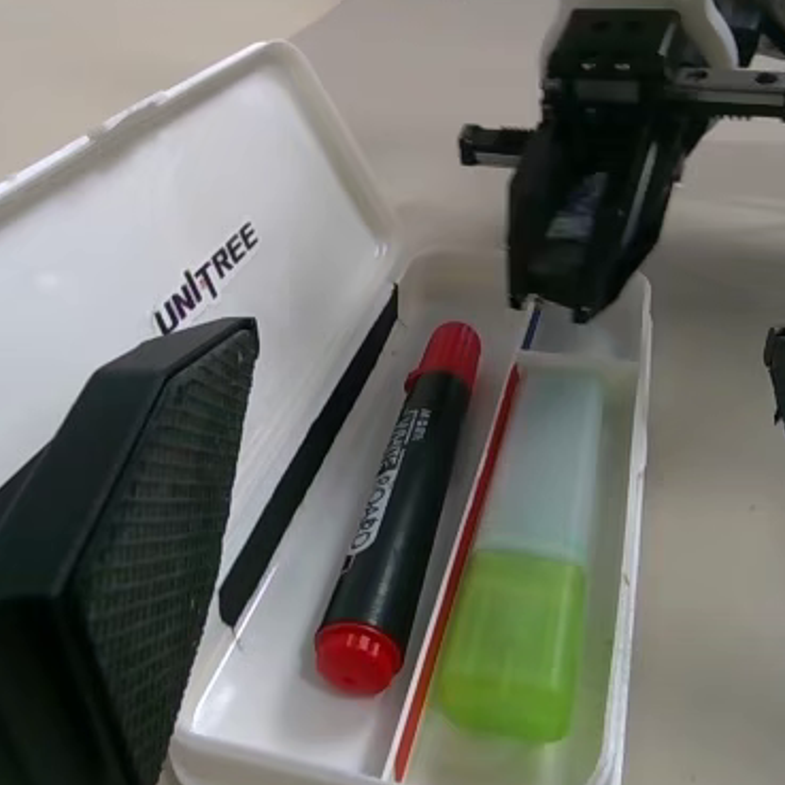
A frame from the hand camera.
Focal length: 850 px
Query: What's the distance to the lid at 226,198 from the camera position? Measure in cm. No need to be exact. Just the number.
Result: 22
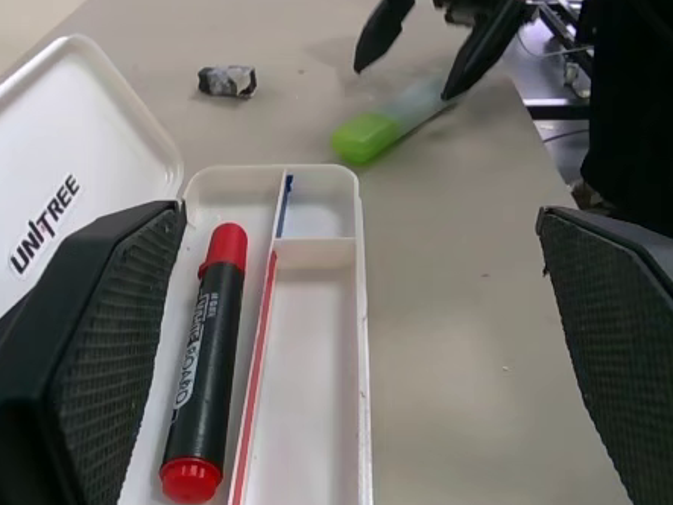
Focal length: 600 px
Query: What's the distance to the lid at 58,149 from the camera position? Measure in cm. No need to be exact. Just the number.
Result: 22
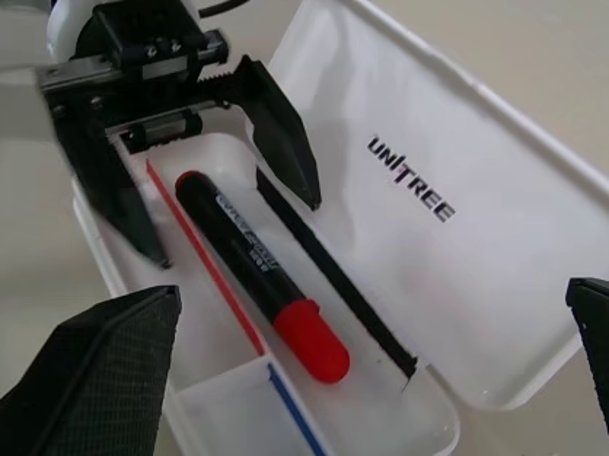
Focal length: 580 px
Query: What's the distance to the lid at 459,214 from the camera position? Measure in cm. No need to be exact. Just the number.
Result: 23
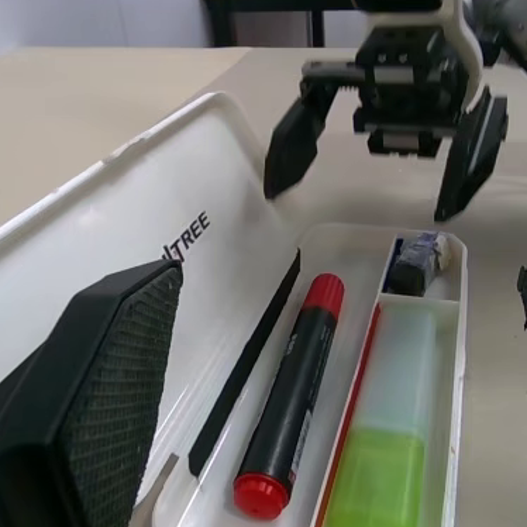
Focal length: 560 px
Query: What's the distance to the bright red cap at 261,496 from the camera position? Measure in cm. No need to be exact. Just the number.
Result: 18
